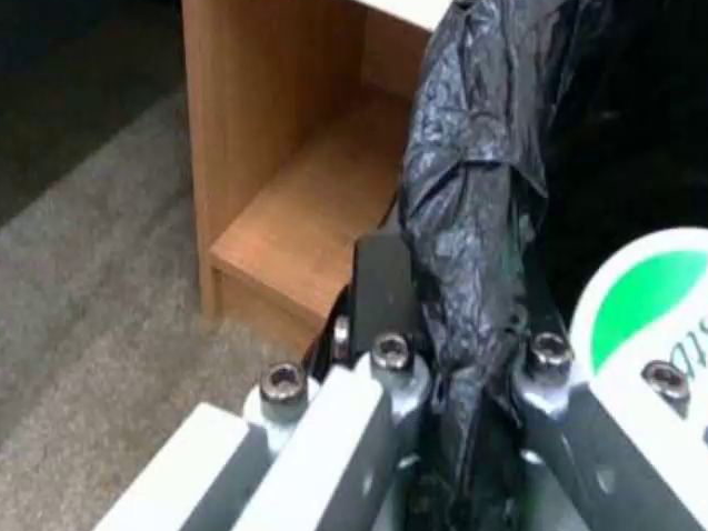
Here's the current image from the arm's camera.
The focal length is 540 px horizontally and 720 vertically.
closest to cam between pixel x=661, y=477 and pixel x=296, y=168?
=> Pixel x=661, y=477
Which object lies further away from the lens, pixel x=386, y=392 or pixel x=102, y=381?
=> Pixel x=102, y=381
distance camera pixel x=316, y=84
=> Approximately 0.583 m
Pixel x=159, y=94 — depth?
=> Approximately 0.753 m
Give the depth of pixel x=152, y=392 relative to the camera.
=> Approximately 0.495 m
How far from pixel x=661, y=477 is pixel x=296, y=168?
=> Approximately 0.526 m
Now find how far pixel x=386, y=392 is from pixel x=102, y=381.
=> Approximately 0.470 m
